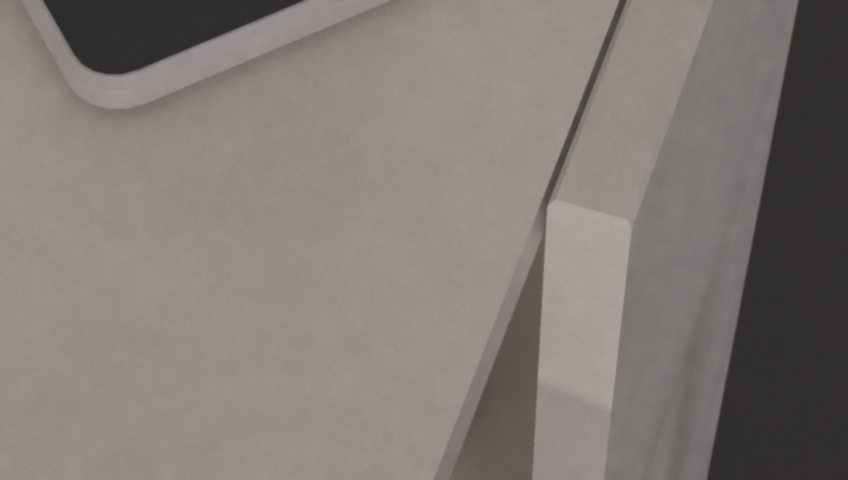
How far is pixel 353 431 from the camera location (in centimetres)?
34.1

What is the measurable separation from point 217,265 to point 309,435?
0.034 m

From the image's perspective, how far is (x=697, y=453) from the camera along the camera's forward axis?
713 mm

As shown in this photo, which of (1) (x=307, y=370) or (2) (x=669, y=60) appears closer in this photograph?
(1) (x=307, y=370)

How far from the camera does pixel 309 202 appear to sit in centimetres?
36.5

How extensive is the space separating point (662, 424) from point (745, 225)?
113 millimetres

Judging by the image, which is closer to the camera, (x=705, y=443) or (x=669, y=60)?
(x=669, y=60)

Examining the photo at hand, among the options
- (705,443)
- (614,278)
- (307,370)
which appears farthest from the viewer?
(705,443)

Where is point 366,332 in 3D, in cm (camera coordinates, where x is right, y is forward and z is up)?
(-0.9, 35.1, -1.4)

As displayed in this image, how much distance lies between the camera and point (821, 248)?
34.52 inches

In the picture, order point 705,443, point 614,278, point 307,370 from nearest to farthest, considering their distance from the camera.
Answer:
point 307,370 < point 614,278 < point 705,443

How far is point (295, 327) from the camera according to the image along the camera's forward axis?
35.2 centimetres

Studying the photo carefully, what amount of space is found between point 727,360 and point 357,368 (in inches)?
15.79

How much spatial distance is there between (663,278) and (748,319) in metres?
0.428

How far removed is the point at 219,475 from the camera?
1.108ft

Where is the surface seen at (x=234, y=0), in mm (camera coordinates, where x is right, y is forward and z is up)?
(-31, 377, 40)

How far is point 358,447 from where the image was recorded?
0.340 meters

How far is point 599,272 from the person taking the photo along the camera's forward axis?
37.5 cm

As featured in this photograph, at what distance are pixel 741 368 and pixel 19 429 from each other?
536 millimetres

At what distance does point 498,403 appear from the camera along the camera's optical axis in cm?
58.5

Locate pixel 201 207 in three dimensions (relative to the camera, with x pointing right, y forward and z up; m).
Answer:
(-0.036, 0.364, 0.005)

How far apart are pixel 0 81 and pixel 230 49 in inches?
1.54
